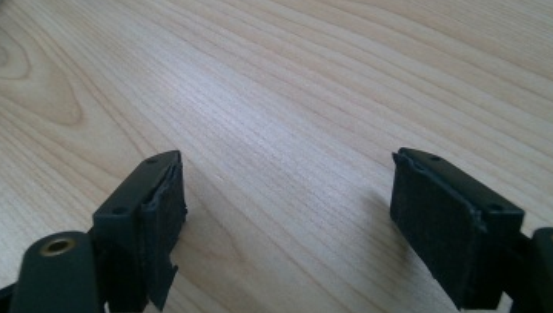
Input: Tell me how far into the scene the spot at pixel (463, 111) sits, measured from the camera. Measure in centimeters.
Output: 13.2 cm
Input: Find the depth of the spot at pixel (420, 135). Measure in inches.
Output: 5.0 in
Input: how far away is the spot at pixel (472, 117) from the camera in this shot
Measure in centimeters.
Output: 13.1 cm
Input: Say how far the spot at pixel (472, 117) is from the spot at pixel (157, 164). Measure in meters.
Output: 0.117 m
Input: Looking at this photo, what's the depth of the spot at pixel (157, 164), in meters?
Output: 0.082 m
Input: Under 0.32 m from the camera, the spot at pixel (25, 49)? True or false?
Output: true
